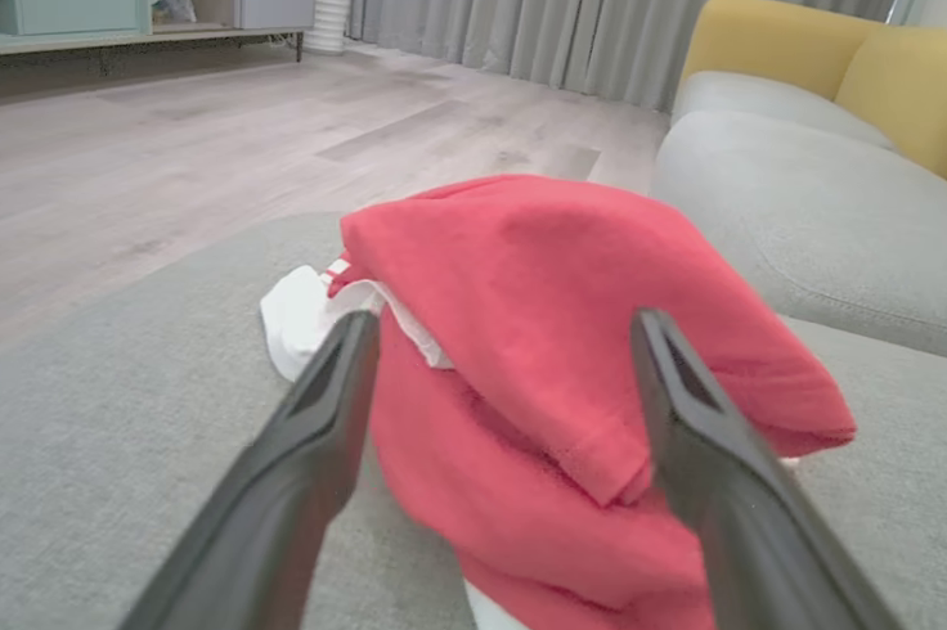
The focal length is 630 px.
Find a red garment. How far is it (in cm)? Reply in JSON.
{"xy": [520, 259], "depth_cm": 20.5}
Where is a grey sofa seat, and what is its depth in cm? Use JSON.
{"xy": [875, 252], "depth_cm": 68.0}
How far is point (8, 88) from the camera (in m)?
1.780
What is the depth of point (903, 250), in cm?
69.6
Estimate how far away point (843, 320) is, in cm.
60.5
